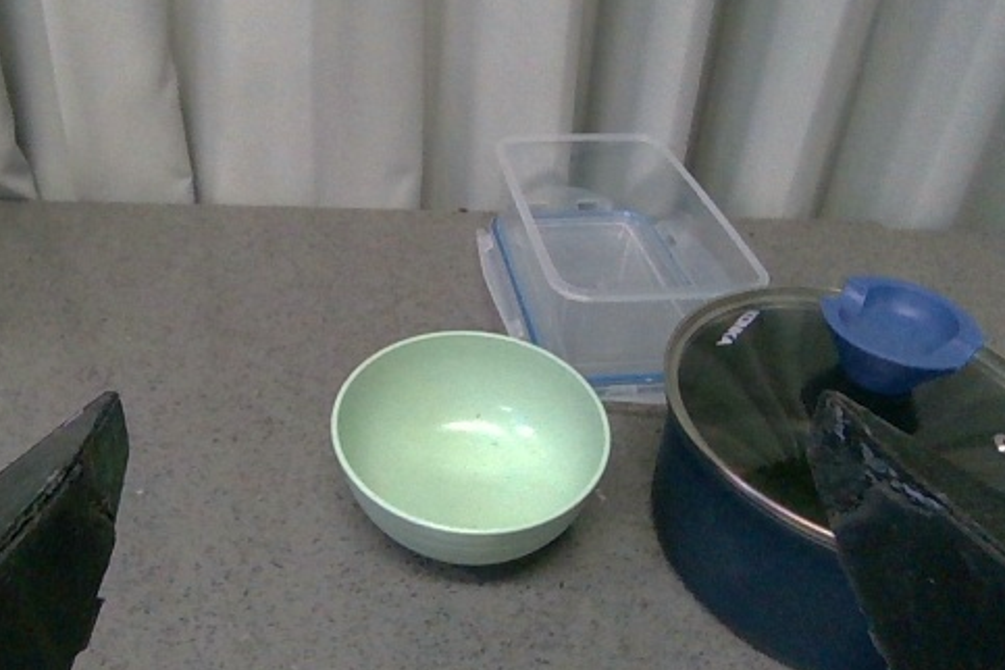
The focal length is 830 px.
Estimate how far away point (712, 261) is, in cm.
54.8
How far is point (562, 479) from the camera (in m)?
0.418
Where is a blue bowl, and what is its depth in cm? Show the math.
Pixel: (904, 336)
Opposite edges: (839, 353), (951, 302)
Apparent size = √((951 − 839)² + (353 − 302)²) = 123 px
Actual size ≈ 5.1 cm
Distance from the camera = focal length × actual size ÷ apparent size = 830 × 5.1 ÷ 123 = 34.4 cm
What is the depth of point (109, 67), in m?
0.628
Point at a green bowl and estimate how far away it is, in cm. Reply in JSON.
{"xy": [469, 433], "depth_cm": 45.6}
